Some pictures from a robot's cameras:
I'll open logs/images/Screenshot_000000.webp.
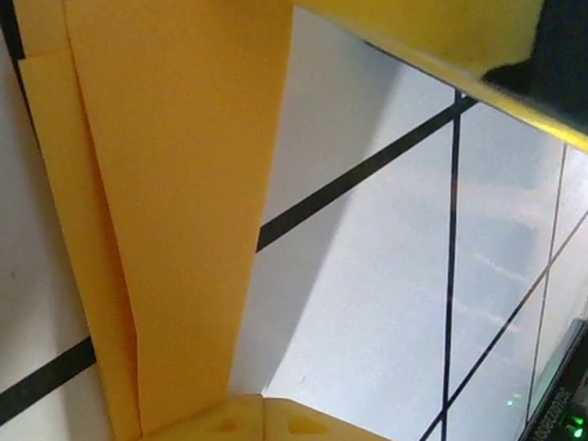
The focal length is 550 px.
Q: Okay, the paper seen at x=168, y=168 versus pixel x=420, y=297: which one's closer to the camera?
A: paper seen at x=168, y=168
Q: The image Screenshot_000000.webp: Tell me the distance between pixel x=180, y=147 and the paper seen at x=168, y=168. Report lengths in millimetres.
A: 3
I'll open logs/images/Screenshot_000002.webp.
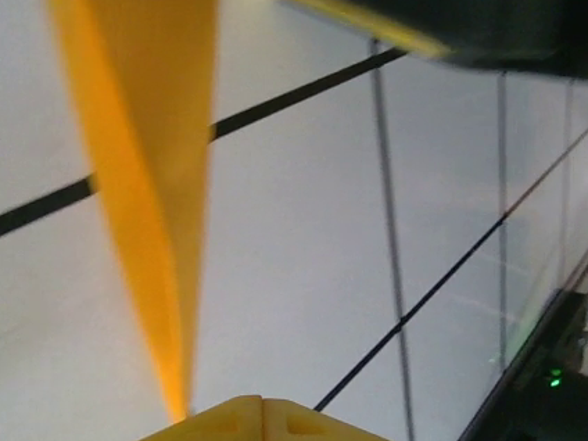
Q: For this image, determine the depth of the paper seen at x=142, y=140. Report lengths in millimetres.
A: 110
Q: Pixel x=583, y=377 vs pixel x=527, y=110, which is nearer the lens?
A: pixel x=527, y=110
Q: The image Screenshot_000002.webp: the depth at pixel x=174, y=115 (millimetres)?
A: 116
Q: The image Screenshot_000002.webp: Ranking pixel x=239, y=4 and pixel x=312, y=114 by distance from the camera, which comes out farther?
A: pixel x=312, y=114
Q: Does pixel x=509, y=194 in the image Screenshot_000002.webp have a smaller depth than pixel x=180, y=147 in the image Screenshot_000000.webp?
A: nope
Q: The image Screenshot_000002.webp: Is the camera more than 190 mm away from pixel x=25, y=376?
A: nope
